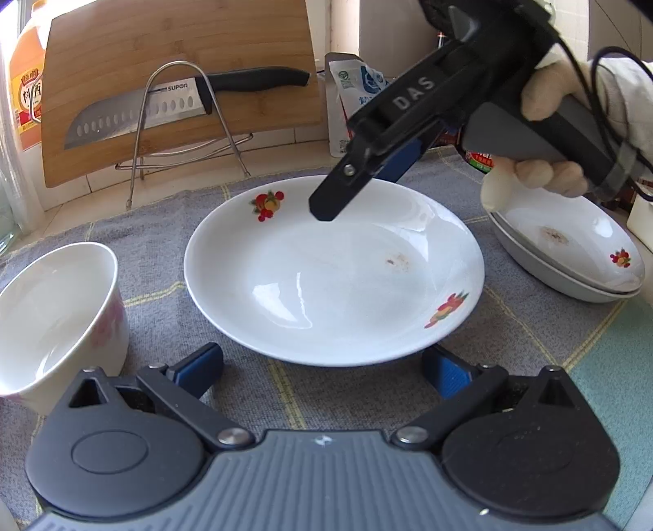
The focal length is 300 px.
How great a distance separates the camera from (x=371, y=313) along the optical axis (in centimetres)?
15.9

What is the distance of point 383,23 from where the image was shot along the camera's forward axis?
0.347m

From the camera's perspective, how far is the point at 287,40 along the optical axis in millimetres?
285

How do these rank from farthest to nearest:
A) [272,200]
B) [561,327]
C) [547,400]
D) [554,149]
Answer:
1. [272,200]
2. [561,327]
3. [554,149]
4. [547,400]

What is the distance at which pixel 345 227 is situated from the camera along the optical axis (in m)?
0.224

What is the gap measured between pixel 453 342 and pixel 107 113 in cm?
38.1

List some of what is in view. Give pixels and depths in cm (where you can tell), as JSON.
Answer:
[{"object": "white fruit-print plate", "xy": [335, 282], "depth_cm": 17.8}, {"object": "floral bowl", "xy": [57, 319]}, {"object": "grey checked cloth", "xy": [163, 221], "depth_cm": 25.9}]

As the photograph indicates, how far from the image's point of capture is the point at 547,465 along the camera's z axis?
3.9 cm

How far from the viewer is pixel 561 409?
0.054 meters

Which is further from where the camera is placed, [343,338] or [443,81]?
[343,338]

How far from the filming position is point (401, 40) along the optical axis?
0.373 metres

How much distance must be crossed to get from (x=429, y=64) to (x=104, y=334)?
18.3 cm

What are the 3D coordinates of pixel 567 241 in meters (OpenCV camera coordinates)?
(0.246, -0.031, 0.229)

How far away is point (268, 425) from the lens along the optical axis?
0.119 m

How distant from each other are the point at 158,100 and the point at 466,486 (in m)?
0.367

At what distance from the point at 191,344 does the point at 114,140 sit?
256mm

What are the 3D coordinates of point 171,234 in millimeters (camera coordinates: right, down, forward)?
(-131, -33, 243)

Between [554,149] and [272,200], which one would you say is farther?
[272,200]
